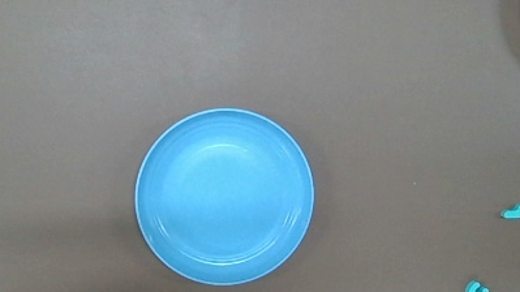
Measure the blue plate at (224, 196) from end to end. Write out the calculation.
Real size ≈ 19.8 cm
Edge pixels: (134, 196), (314, 196)
Apparent size = 314 - 134 = 180 px
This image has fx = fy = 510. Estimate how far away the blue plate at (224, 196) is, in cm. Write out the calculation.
Depth = focal length · real size / apparent size = 510 · 19.8 / 180 = 56.1 cm
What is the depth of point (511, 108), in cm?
58.1
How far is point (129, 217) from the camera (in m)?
0.58
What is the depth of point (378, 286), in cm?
61.2
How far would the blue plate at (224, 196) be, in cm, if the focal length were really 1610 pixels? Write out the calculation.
Depth = focal length · real size / apparent size = 1610 · 19.8 / 180 = 177.1 cm
